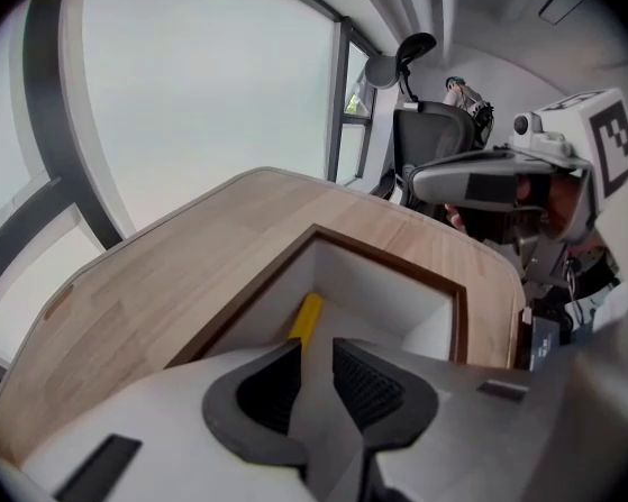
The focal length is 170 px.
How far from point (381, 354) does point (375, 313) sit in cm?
9.6

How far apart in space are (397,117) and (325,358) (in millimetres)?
1008

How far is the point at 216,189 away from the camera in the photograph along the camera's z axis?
41.5cm

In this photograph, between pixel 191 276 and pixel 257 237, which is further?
pixel 257 237

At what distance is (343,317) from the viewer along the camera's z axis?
0.173 meters

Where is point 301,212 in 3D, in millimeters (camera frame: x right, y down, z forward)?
(-24, -76, 330)

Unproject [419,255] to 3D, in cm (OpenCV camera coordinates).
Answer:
(17.7, 0.7, 25.7)

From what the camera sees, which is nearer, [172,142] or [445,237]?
[445,237]

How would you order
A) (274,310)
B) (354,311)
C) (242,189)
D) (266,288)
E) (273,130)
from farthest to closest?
(273,130) > (242,189) > (354,311) > (274,310) > (266,288)

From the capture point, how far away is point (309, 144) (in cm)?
124.6

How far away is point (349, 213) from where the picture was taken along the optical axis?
1.105ft

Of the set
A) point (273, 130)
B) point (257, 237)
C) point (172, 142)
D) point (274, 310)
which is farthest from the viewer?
point (273, 130)

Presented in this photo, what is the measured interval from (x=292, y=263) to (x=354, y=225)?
215 mm

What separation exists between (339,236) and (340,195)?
0.293 metres

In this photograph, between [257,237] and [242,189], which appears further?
[242,189]

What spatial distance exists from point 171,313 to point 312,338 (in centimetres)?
17.5

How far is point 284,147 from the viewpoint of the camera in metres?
1.060

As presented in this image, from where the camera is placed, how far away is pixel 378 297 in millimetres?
141

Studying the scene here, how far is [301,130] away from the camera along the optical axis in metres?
1.109

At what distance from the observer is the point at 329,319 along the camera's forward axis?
6.74 inches

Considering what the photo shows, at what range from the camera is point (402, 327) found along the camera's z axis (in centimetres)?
14.3

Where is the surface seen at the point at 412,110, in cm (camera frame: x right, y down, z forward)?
(36.2, -52.2, 47.1)

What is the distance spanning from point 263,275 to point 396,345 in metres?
0.147
